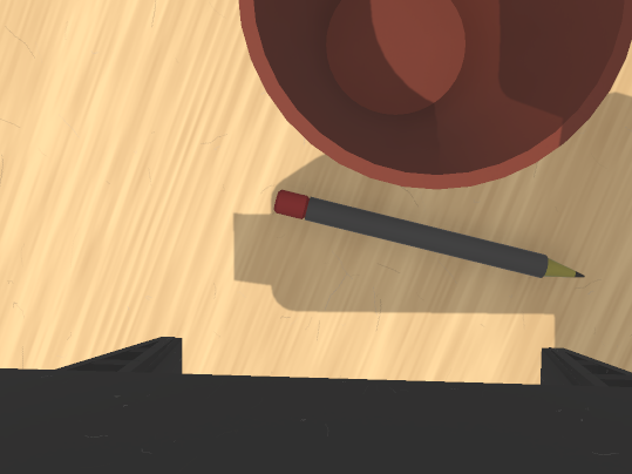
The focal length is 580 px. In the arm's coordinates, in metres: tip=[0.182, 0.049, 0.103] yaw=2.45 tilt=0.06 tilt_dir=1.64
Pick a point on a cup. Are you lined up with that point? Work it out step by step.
Cup: at (439, 4)
Where the gripper would land: (354, 285)
Offset right in the image ≈ 0.029 m
Offset up in the image ≈ 0.105 m
Image right, in the arm's axes = (cos(yaw), sin(yaw)) = (cos(2.45), sin(2.45)) = (-0.770, 0.638)
Image up, in the arm's axes = (-sin(yaw), cos(yaw)) = (-0.638, -0.770)
Move = offset right × image right + offset up × image up = 0.029 × (-0.770, 0.638) + 0.105 × (-0.638, -0.770) = (-0.089, -0.062) m
Target = tip + move = (0.182, 0.049) + (-0.089, -0.062) = (0.093, -0.013) m
Length of the move = √((-0.089)² + (-0.062)²) = 0.108 m
Lined up (within 0.02 m)? 0.108 ≥ 0.02, so no
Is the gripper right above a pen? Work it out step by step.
Pen: at (420, 236)
Where the gripper would land: (354, 285)
Offset right in the image ≈ 0.024 m
Offset up in the image ≈ 0.021 m
Image right, in the arm's axes = (cos(yaw), sin(yaw)) = (cos(2.45), sin(2.45)) = (-0.770, 0.638)
Image up, in the arm's axes = (-sin(yaw), cos(yaw)) = (-0.638, -0.770)
Move = offset right × image right + offset up × image up = 0.024 × (-0.770, 0.638) + 0.021 × (-0.638, -0.770) = (-0.032, -0.001) m
Target = tip + move = (0.182, 0.049) + (-0.032, -0.001) = (0.150, 0.048) m
Length of the move = √((-0.032)² + (-0.001)²) = 0.032 m
Lined up (within 0.02 m)? 0.032 ≥ 0.02, so no
